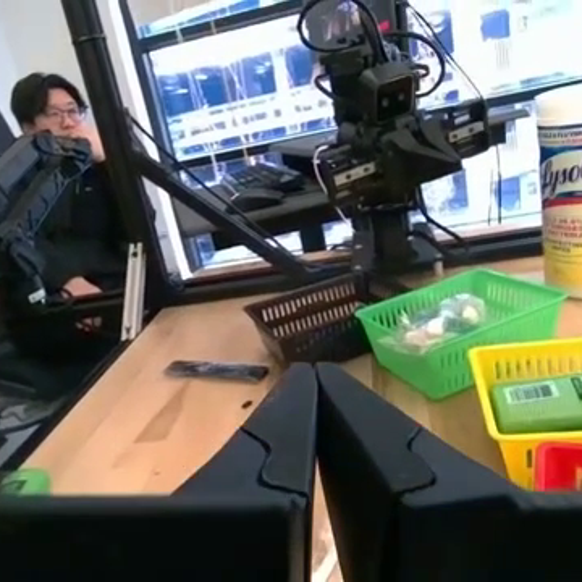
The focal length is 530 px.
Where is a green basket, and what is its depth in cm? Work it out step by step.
Position in the image: (516, 296)
Endpoints: (379, 361), (565, 296)
Span in the image = √((565 − 379)² + (361 − 296)²) = 197 px
Physical span ≈ 17.0 cm
Depth = focal length × physical span ÷ span in the image = 530 × 17.0 ÷ 197 = 45.7 cm
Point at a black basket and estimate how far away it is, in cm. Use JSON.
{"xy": [312, 341], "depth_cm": 52.2}
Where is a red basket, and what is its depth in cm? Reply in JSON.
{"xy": [574, 468], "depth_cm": 27.1}
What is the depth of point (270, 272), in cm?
81.9
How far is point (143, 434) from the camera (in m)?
0.489
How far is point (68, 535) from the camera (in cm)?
3.5
